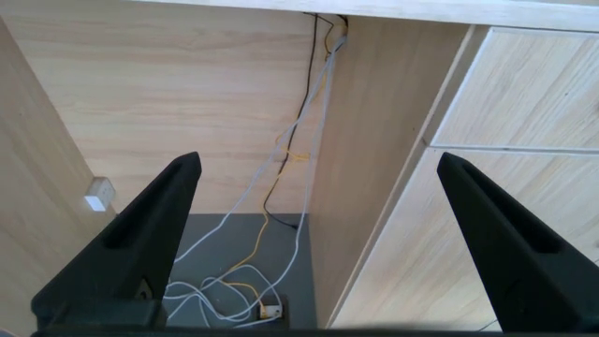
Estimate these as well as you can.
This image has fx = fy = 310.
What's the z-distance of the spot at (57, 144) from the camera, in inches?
31.6 in
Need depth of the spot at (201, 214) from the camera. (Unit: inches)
45.3 in
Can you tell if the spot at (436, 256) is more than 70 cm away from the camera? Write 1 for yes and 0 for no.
0
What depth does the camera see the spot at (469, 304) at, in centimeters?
69.3 cm
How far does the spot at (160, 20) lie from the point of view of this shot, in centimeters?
66.9 cm
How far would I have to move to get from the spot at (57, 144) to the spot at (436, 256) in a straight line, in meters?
0.936 m
